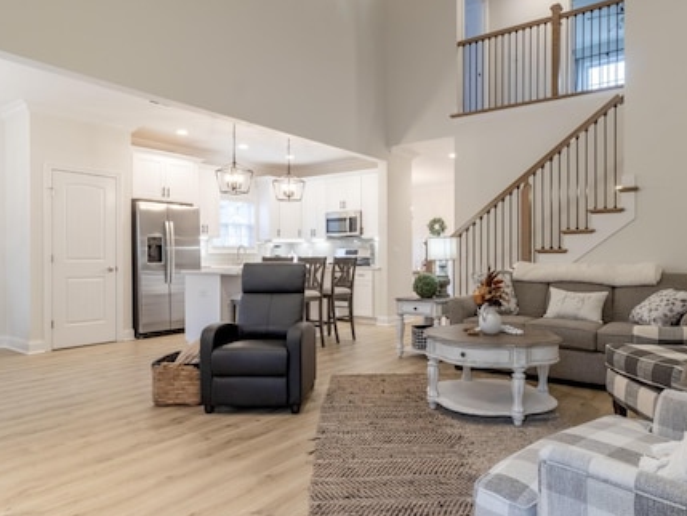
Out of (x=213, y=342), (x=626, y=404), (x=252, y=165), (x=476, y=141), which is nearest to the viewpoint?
(x=626, y=404)

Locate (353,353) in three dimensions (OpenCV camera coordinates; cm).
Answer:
(11, 103, 528)

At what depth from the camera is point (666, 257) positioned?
4.44 m

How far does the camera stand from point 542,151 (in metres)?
5.79

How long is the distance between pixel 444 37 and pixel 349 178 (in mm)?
2561

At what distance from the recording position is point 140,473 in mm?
2399

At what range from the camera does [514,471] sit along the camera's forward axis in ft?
4.18

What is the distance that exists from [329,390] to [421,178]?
6819 mm

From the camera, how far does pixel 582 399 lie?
139 inches

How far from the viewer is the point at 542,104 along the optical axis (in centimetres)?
577

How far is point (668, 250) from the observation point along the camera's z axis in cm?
443

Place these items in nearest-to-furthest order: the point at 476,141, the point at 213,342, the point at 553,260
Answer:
the point at 213,342 < the point at 553,260 < the point at 476,141

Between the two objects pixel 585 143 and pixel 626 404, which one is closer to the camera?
pixel 626 404

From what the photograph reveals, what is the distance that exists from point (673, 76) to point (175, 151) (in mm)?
6256

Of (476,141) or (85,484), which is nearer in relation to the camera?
(85,484)

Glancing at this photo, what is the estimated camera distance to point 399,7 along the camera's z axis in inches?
283

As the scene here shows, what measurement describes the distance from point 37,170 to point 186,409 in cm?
387

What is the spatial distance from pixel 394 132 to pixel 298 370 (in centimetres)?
479

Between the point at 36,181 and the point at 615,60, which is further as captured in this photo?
the point at 615,60

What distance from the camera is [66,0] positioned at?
3766 mm

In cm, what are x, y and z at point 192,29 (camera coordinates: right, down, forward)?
(-132, -200, 459)

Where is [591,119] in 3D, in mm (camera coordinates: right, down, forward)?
(2462, -1360, 4905)

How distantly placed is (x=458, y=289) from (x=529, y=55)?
3.64 meters
